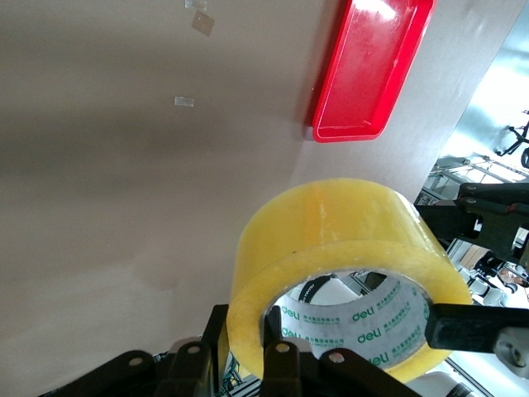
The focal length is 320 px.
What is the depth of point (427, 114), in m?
1.013
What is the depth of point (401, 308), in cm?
16.8
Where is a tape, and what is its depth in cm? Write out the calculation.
Position in the image: (322, 227)
Opposite edges: (234, 275), (464, 283)
Size in the image = √((464 − 234)² + (283 − 275)²) = 230 px
Actual size ≈ 9.4 cm
Distance from the camera = focal length × actual size / size in the image = 320 × 9.4 / 230 = 13.1 cm
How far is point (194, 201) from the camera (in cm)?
61.4
